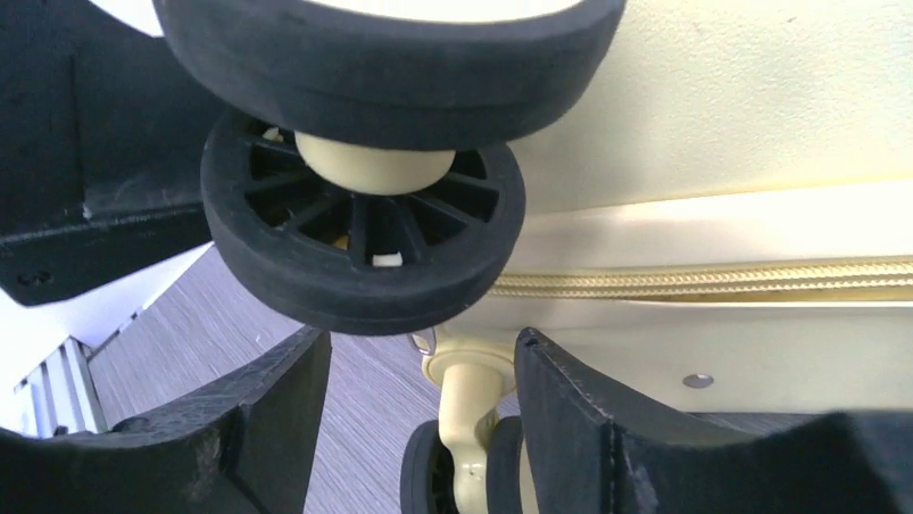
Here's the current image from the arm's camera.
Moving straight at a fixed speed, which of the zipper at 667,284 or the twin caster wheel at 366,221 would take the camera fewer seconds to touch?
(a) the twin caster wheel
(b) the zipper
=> a
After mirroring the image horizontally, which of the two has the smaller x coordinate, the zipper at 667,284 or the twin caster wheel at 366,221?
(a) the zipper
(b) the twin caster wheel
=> a
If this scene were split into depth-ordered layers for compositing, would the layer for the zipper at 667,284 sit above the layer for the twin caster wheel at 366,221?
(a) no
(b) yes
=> a
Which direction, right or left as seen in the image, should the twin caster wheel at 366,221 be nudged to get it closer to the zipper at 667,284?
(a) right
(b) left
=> a
